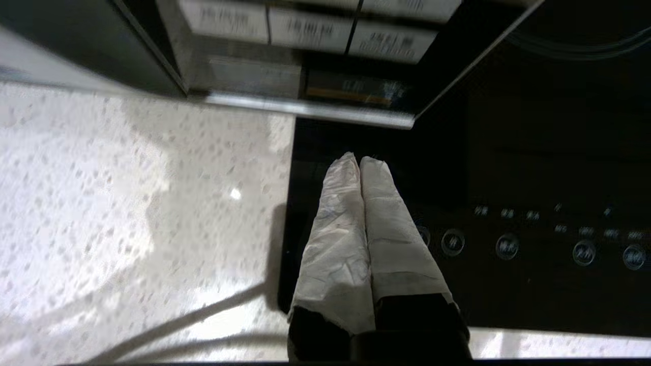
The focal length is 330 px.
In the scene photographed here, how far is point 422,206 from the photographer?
0.186m

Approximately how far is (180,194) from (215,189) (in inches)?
0.76

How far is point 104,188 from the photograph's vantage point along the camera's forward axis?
0.179 meters

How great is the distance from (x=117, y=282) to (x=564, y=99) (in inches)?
11.15

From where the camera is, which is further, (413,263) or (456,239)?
(456,239)

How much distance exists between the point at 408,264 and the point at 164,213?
14.2cm

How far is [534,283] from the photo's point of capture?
0.187 metres

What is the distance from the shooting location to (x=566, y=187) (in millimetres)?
199

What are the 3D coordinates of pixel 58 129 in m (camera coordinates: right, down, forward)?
(-0.147, -0.031, 0.181)

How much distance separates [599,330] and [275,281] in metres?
0.185

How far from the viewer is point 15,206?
0.568 ft

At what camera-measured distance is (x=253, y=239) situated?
18.3 centimetres

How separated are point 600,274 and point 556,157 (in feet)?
0.236

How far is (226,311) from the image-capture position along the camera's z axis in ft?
0.577

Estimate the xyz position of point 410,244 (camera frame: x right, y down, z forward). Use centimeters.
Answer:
(2.4, 1.7, 9.6)

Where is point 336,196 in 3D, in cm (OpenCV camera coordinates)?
(0.4, 0.3, 11.5)

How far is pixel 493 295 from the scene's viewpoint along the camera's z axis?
183 mm

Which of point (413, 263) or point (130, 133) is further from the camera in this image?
point (130, 133)

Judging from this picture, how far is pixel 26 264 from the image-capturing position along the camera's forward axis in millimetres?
170

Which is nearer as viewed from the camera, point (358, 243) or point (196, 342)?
point (358, 243)

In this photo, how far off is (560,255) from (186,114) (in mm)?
230
